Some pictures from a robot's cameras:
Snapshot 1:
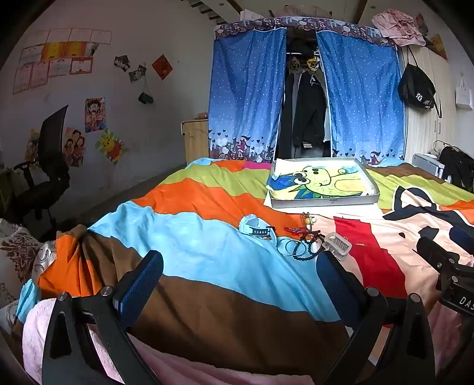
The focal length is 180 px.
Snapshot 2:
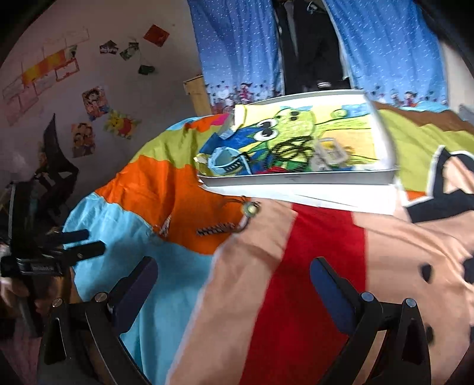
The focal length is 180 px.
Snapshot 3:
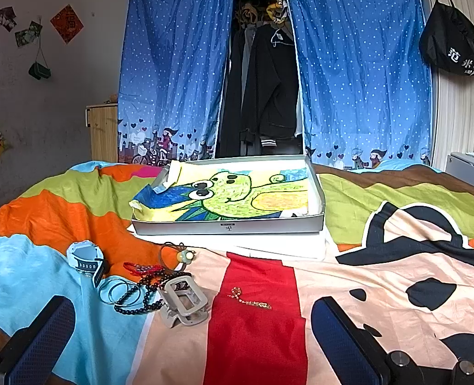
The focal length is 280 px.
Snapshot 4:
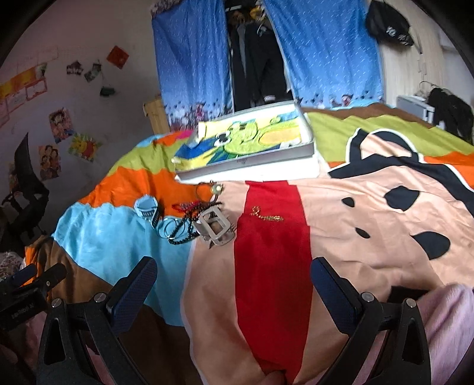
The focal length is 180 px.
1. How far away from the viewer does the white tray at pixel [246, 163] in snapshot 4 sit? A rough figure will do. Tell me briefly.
Roughly 0.40 m.
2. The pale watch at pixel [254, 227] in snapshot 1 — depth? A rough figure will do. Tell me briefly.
0.42 m, roughly.
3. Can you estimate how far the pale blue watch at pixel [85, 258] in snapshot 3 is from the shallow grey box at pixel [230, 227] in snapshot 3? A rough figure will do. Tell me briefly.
Just about 0.24 m.
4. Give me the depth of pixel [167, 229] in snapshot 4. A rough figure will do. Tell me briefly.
I'd estimate 0.33 m.
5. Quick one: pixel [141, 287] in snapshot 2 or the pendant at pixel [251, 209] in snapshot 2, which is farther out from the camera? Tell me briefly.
It's the pendant at pixel [251, 209] in snapshot 2.
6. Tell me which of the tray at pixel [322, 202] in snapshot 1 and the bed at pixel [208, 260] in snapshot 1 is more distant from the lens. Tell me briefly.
The tray is farther.
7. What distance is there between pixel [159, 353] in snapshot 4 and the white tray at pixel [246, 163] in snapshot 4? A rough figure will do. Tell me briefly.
0.39 m or so.
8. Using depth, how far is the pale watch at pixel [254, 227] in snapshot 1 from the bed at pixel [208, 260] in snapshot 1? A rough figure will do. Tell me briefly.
About 0.15 m.
